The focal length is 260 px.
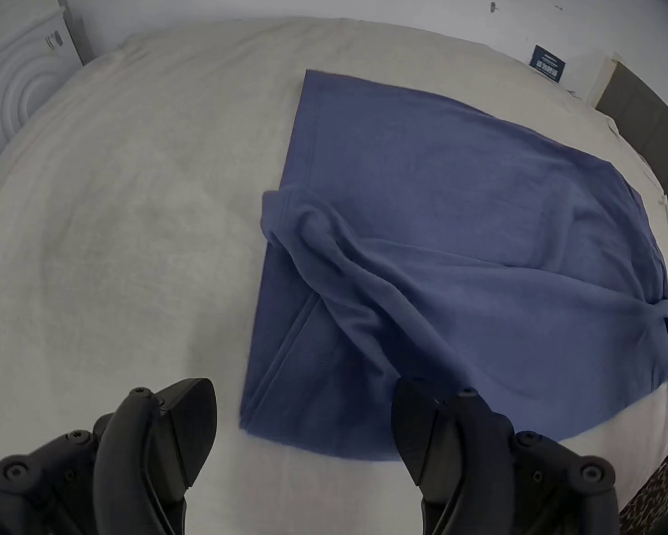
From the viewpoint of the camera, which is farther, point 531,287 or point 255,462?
point 531,287

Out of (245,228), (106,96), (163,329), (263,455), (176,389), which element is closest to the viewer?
(176,389)

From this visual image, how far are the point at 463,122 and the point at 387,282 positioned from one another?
0.756ft

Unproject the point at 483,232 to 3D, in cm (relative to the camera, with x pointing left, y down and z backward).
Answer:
(-11.3, -2.6, -17.4)

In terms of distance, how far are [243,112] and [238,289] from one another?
0.186 m

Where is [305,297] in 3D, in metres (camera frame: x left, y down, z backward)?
(0.015, 0.016, -0.140)

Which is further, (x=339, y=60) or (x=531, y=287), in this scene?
(x=339, y=60)

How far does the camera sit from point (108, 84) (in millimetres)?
287

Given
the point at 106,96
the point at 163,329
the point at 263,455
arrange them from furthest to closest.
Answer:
the point at 106,96
the point at 163,329
the point at 263,455

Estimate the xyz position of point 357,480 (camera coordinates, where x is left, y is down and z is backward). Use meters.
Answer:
(-0.015, 0.106, -0.100)

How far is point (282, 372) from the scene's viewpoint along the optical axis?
12.1cm

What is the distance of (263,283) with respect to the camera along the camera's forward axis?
0.462 ft

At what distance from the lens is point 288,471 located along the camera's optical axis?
100 millimetres

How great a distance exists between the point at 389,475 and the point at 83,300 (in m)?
0.222

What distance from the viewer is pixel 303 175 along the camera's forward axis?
7.05 inches

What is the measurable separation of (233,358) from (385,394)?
0.080m

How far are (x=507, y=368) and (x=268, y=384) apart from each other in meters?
0.143

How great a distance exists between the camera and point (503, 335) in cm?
14.2

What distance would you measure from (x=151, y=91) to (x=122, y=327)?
1.137ft

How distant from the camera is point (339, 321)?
135mm

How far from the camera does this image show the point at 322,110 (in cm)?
22.0

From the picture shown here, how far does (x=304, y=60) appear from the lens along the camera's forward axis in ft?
0.942
